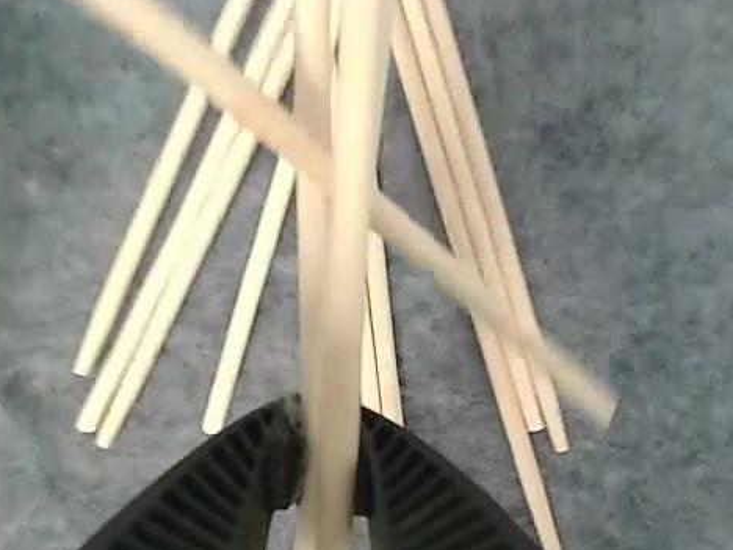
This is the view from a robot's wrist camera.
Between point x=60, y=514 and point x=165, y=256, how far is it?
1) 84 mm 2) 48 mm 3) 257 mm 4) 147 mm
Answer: 1) 84 mm
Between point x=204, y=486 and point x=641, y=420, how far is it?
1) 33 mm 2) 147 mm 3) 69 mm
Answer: 2) 147 mm
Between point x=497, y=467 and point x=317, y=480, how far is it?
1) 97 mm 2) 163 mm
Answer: 1) 97 mm
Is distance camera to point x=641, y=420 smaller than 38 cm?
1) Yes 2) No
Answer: 1) Yes
